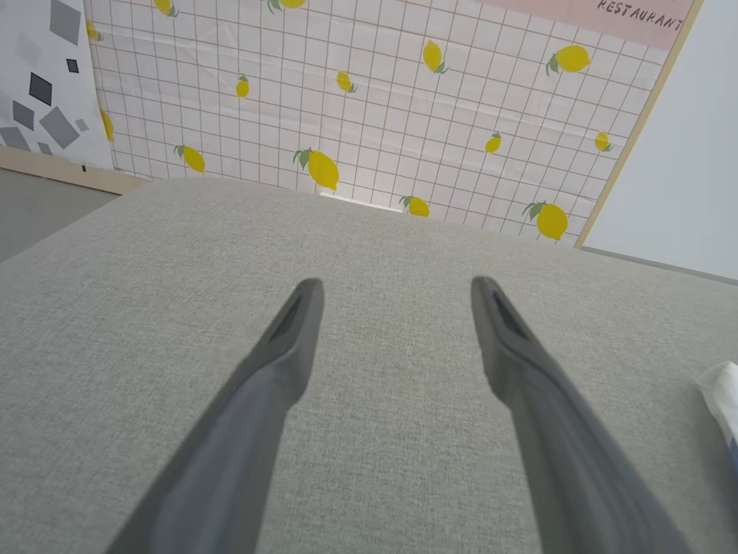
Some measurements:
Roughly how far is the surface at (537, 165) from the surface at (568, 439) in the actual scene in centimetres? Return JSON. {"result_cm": 90.4}
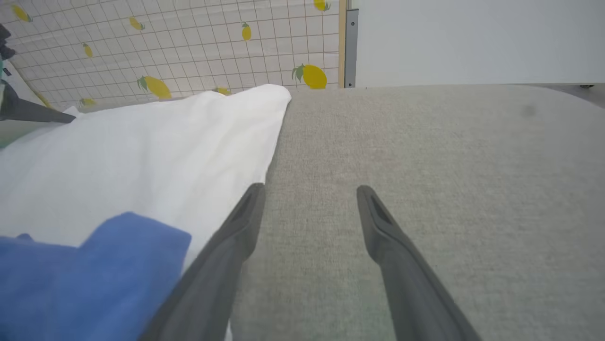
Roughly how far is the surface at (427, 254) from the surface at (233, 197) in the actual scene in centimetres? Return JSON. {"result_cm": 12.5}
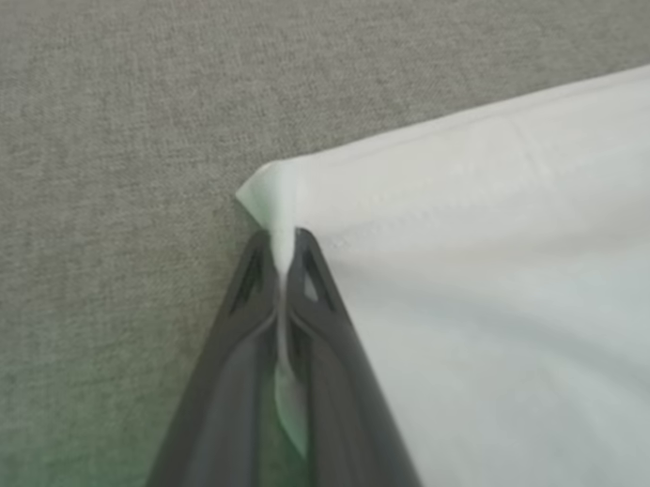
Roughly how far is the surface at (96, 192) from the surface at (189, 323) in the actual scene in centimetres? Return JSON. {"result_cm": 3.3}
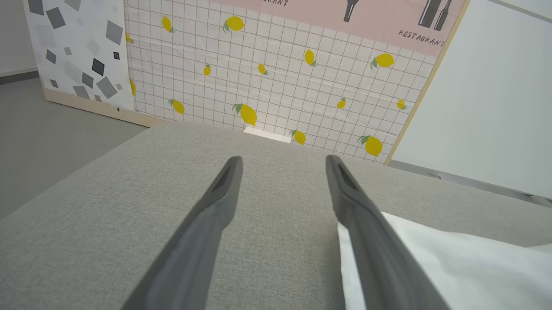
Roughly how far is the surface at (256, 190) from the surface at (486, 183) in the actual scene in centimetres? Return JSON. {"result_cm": 143.7}
